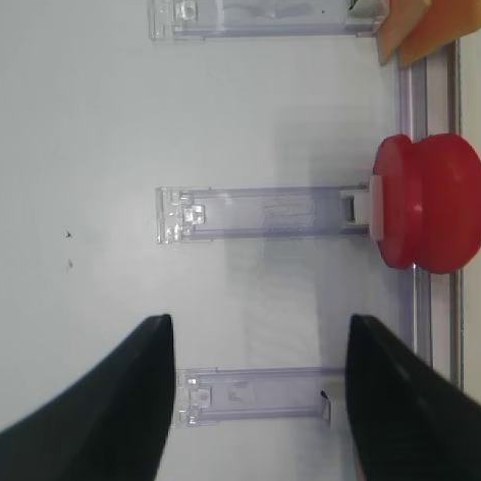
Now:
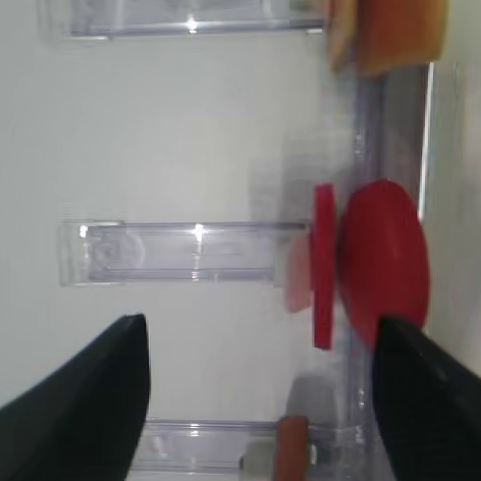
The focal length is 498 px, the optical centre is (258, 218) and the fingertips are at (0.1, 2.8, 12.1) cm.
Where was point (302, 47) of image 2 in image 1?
[354, 47]
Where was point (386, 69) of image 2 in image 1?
[433, 51]
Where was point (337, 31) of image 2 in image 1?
[395, 26]
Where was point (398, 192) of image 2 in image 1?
[459, 140]
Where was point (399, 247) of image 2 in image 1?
[467, 177]
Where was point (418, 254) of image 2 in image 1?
out of view
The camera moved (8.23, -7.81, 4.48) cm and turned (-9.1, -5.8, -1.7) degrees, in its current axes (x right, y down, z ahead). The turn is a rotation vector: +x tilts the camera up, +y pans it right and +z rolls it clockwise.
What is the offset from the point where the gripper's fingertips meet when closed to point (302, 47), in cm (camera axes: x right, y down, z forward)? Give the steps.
In image 1: (354, 47)
Lens distortion: small
Without the rotation = (354, 47) rotated by (9.1, 5.8, 1.7) degrees = (424, -49)
Shift in x = 424 - 302 = 122 px
Pixels from centre = 424 - 258 = 166 px
Depth = (focal length * move right - pixels from centre * move ahead) / shift = (498 * 8.23 - 166 * 4.48) / 122 = (4098.54 - 743.68) / 122 = 3354.86 / 122 = 27.5 cm
Right of the camera = (x - centre x) * depth / focal length = (302 - 258) * 27.5 / 498 = 2.4 cm
Down from the camera = (y - centre y) * depth / focal length = (47 - 218) * 27.5 / 498 = -9.4 cm
From the fingertips = (right, down, depth) - fingertips = (2.4, -9.4, 27.5) - (0.1, 2.8, 12.1) = (2.3, -12.2, 15.4) cm
Between the fingers? no
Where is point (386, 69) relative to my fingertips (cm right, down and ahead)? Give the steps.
In image 1: (433, 51)
Lens distortion: small
Without the rotation = (433, 51) rotated by (9.1, 5.8, 1.7) degrees = (514, -46)
Shift in x = 514 - 386 = 128 px
Pixels from centre = 514 - 258 = 256 px
Depth = (focal length * move right - pixels from centre * move ahead) / shift = (498 * 8.23 - 256 * 4.48) / 128 = (4098.54 - 1146.88) / 128 = 2951.66 / 128 = 23.1 cm
Right of the camera = (x - centre x) * depth / focal length = (386 - 258) * 23.1 / 498 = 5.9 cm
Down from the camera = (y - centre y) * depth / focal length = (69 - 218) * 23.1 / 498 = -6.9 cm
From the fingertips = (right, down, depth) - fingertips = (5.9, -6.9, 23.1) - (0.1, 2.8, 12.1) = (5.8, -9.7, 11.0) cm
Between the fingers? no
